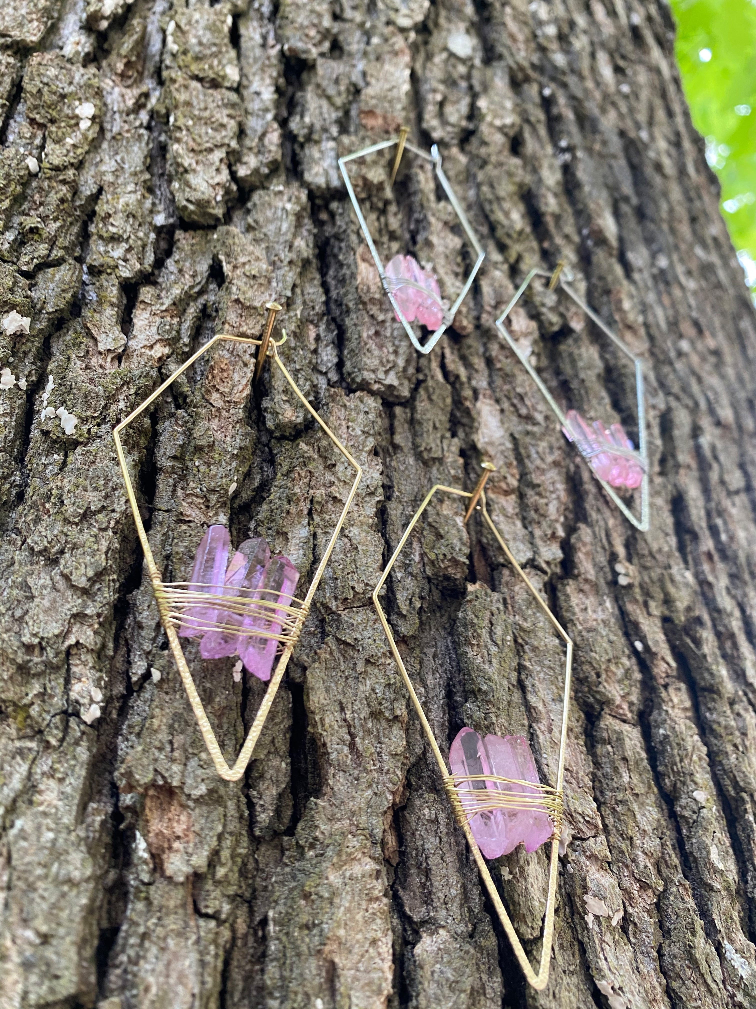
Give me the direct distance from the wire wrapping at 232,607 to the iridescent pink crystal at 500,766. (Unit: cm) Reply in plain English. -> Around 4.3 cm.
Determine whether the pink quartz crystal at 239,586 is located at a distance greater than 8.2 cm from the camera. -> yes
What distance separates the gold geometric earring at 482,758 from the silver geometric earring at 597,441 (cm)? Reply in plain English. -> 7.3 cm
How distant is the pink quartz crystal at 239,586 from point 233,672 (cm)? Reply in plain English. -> Roughly 1.2 cm in a straight line.
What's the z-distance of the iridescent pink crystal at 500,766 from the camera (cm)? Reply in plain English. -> Close to 15.4 cm.
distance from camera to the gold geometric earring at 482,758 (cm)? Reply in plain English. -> 15.3 cm from the camera.
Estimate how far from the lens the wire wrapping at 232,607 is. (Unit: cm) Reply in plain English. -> Approximately 14.6 cm.
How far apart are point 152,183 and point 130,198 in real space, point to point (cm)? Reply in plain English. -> That's roughly 0.7 cm.
